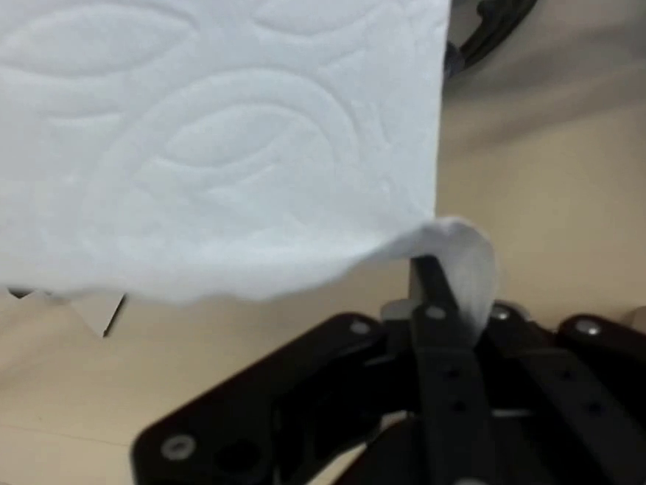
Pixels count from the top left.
More than 400mm between the camera and pixel x=218, y=338? Reply YES or NO. Answer: YES
Distance of pixel x=462, y=63 from the lens? Answer: It's about 261mm away.
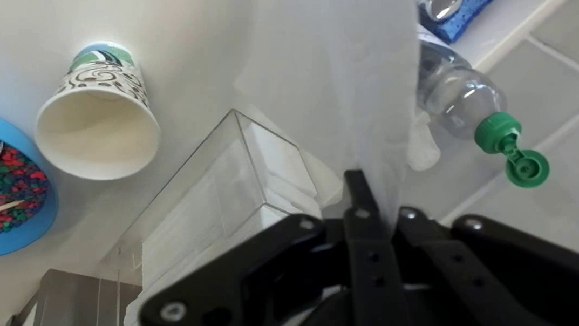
More than 100mm between the camera and pixel x=486, y=306? Reply YES or NO. Answer: NO
Distance of pixel x=89, y=145 from the lens? Answer: It's about 322mm away.
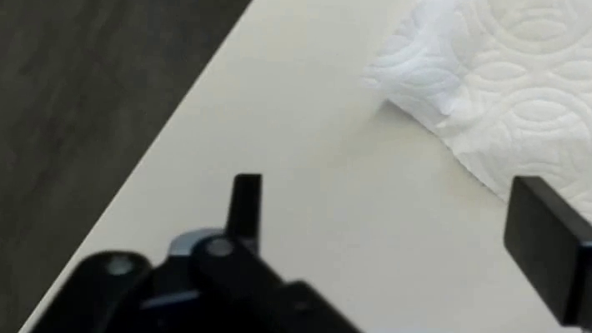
More than 800mm between the camera and the countertop @ x=283, y=123? Reply YES or NO. Answer: NO
Distance of pixel x=549, y=115 from the lens? Answer: It's about 304mm away.
